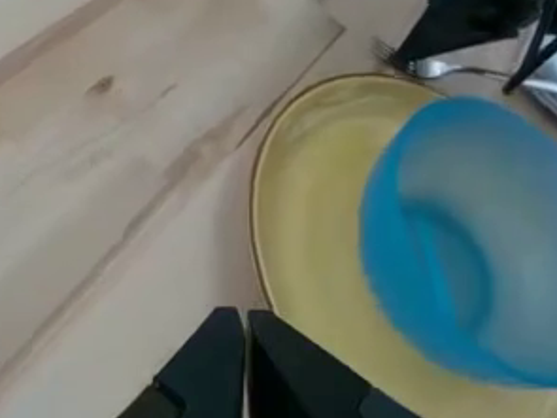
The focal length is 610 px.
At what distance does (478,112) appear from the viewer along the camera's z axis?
0.40 m

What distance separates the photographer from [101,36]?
391mm

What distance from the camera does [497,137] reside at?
0.42 metres

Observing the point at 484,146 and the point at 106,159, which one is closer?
the point at 106,159

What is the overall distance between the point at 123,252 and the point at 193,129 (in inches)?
4.02

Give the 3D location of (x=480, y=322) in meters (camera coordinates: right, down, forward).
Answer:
(0.133, 0.076, 0.430)

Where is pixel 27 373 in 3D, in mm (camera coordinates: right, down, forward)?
(-123, 80, 282)

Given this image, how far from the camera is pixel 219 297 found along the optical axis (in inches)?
13.86

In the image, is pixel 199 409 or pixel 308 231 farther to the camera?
pixel 308 231

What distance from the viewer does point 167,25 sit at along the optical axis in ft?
1.39

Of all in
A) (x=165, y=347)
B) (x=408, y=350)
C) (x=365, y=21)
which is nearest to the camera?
(x=165, y=347)

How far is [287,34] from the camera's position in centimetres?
47.9

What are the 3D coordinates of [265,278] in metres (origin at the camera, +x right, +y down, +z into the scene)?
(-0.009, 0.041, 0.357)

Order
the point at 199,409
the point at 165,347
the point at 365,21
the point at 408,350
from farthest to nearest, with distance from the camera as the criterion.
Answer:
1. the point at 365,21
2. the point at 408,350
3. the point at 165,347
4. the point at 199,409

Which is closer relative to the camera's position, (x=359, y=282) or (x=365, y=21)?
(x=359, y=282)

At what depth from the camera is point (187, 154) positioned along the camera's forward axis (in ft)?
1.26

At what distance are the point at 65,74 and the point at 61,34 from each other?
31 millimetres

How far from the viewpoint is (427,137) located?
0.39 metres

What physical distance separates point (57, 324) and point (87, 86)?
15.3cm

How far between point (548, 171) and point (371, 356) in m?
0.17

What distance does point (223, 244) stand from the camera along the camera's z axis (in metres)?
0.37

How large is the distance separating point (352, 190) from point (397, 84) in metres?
0.10

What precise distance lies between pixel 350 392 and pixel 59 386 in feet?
0.83
